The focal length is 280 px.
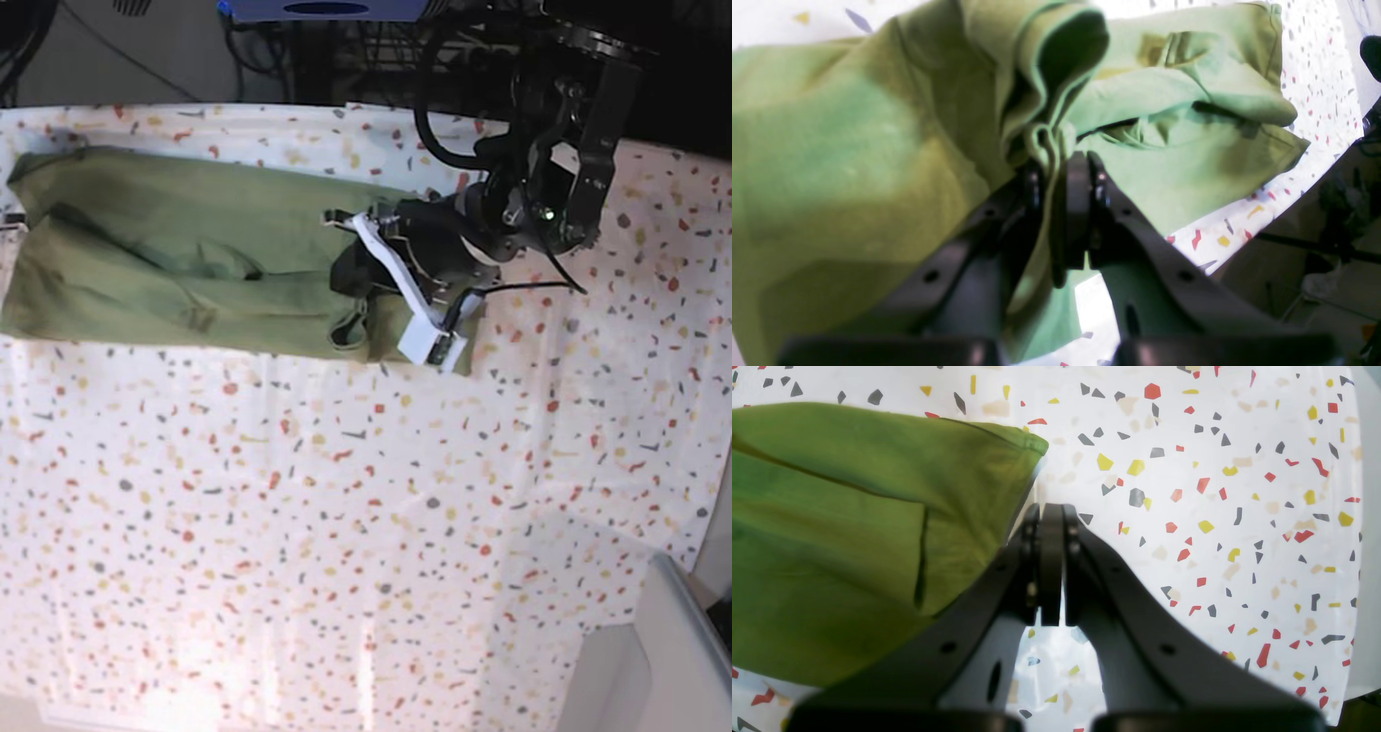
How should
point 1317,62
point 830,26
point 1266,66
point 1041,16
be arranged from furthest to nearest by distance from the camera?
point 1317,62
point 1266,66
point 830,26
point 1041,16

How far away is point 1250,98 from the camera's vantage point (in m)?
0.217

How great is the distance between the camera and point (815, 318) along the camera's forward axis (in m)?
0.115

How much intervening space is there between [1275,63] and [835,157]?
14.30 inches

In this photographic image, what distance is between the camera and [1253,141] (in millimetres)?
267

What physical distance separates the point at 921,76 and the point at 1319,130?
1.625 ft

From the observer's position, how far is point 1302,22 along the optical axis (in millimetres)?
351

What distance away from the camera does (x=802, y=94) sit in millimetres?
108

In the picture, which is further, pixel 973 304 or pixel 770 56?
pixel 770 56

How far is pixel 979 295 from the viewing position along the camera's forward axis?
7.5 cm

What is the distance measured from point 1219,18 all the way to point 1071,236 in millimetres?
257

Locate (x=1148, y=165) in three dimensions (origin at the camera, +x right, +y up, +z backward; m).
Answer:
(0.066, 0.016, -0.211)

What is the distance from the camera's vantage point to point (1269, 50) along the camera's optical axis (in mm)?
265

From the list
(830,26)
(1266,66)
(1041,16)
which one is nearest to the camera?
(1041,16)

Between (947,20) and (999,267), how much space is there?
0.106 m

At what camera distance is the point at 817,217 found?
0.376 ft

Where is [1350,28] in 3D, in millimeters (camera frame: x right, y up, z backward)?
(461, 252, -427)

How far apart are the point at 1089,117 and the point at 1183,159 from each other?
0.116 metres

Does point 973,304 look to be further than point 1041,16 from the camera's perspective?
No

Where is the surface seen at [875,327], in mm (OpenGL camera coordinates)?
(-35, -26, -51)

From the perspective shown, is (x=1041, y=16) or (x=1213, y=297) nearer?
(x=1213, y=297)

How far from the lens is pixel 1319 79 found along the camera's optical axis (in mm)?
379

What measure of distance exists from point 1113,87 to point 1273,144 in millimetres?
220
